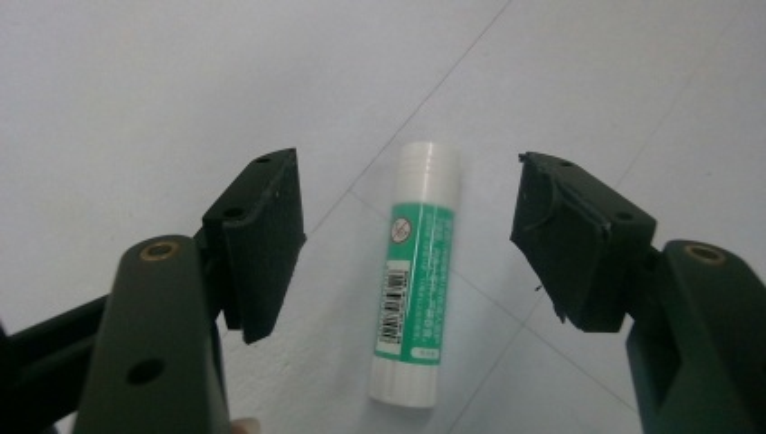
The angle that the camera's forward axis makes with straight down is 14°.
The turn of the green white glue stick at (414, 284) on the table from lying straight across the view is 81°.
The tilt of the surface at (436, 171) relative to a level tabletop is 13°.
